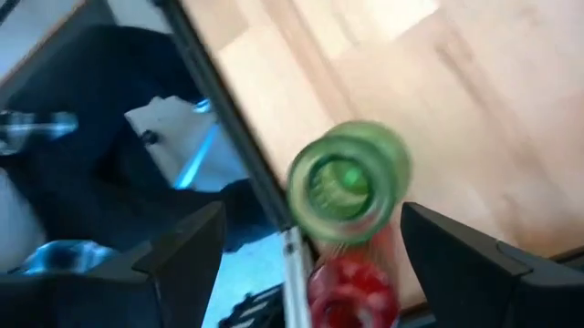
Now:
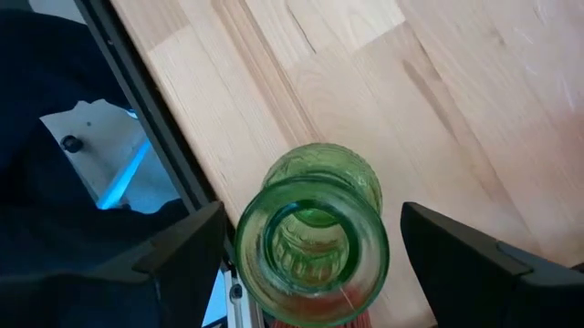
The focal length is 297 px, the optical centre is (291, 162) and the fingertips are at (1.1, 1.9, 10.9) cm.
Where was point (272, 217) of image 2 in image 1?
[315, 162]
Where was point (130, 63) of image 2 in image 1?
[203, 63]
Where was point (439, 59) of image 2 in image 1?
[471, 42]
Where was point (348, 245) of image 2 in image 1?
[366, 195]
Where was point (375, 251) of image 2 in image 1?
[384, 200]
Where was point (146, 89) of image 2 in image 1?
[216, 84]
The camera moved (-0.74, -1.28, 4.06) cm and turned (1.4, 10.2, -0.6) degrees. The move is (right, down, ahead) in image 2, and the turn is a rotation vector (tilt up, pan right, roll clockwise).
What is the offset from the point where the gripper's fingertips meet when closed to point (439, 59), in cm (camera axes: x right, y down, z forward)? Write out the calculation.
Same point in image 1: (471, 42)
Lens distortion: small
With the camera's turn undone = (471, 42) rotated by (-1.4, -10.2, 0.6) degrees = (405, 61)
Shift in x = 405 - 439 = -34 px
Pixels from centre = 405 - 291 = 114 px
Depth = (focal length × move right - pixels from centre × move ahead) / shift = (297 × (-0.74) - 114 × 4.06) / (-34) = (-219.78 - 462.84) / (-34) = -682.62 / (-34) = 20.1 cm
Right of the camera = (x - centre x) × depth / focal length = (439 - 291) × 20.1 / 297 = 10.0 cm
Down from the camera = (y - centre y) × depth / focal length = (59 - 162) × 20.1 / 297 = -7.0 cm
Offset = (right, down, depth) - fingertips = (10.0, -7.0, 20.1) - (1.1, 1.9, 10.9) = (8.9, -8.9, 9.2) cm
Between the fingers? no
